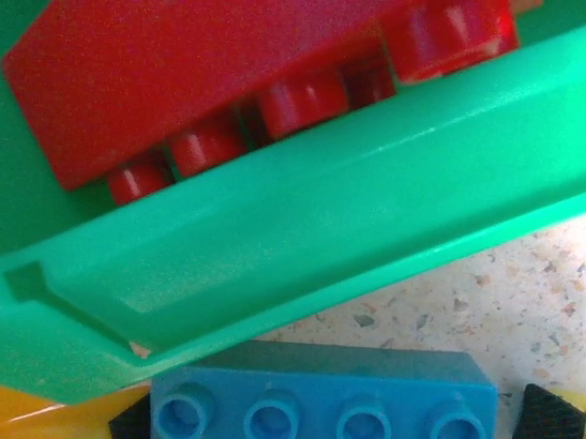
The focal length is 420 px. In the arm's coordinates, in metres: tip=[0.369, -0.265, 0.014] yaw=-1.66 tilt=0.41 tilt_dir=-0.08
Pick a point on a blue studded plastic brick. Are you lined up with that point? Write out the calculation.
Blue studded plastic brick: at (268, 427)
Spot straight below the gripper: (348, 409)
Error right in the image ≈ -0.013 m
Error up in the image ≈ 0.004 m
Image right, in the arm's axes = (cos(yaw), sin(yaw)) = (cos(-1.66), sin(-1.66)) = (-0.089, -0.996)
Image up, in the arm's axes = (-sin(yaw), cos(yaw)) = (0.996, -0.089)
Move = error right · image right + error up · image up = -0.013 · (-0.089, -0.996) + 0.004 · (0.996, -0.089) = (0.005, 0.013) m
Target = tip + move = (0.369, -0.265) + (0.005, 0.013) = (0.374, -0.252) m
Length of the move = √(0.005² + 0.013²) = 0.014 m
Lined up (within 0.02 m)? 0.014 < 0.02, so yes
